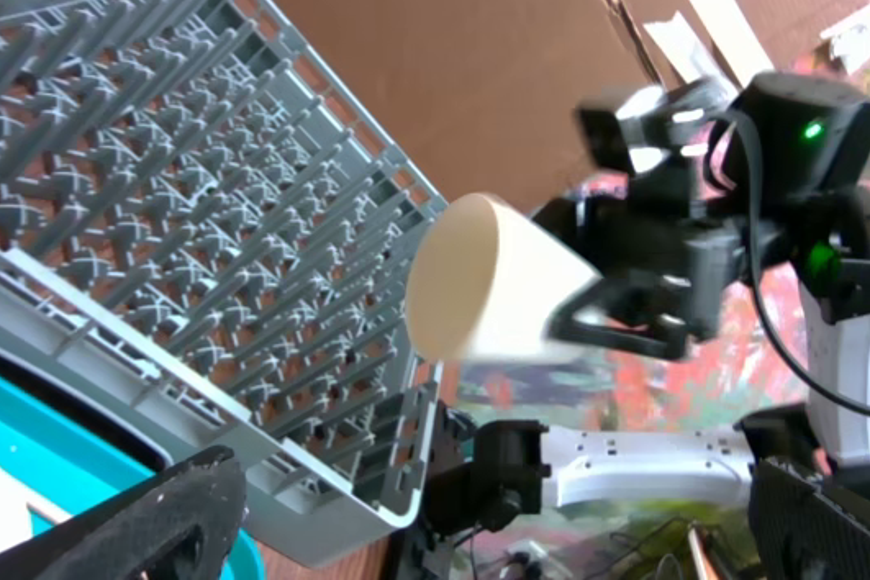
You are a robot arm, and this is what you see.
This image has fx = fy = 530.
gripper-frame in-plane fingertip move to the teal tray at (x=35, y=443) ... Left 28.9 cm and down 16.1 cm.
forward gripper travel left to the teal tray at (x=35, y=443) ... 18.1 cm.
